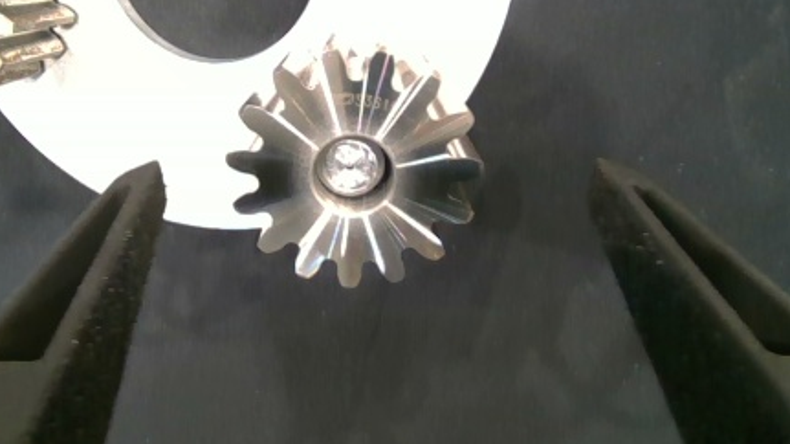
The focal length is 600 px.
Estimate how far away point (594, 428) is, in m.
0.182
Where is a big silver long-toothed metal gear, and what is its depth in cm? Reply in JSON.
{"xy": [356, 160], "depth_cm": 11.2}
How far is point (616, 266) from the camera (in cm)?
11.7
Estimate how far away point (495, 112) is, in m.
0.150
